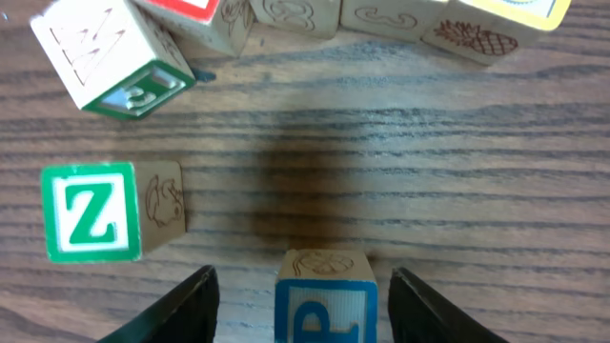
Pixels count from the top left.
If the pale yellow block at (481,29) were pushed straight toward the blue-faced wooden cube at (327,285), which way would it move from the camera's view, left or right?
left
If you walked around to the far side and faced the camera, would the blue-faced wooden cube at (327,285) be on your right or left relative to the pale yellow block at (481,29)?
right
